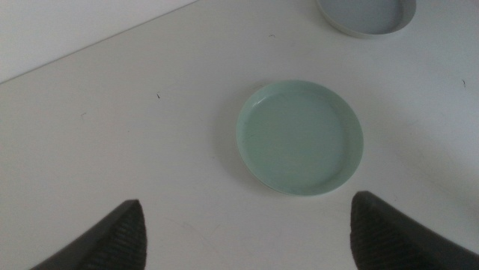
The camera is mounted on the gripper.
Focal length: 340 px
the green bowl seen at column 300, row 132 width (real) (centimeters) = 18.7
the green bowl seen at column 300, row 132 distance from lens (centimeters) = 53.0
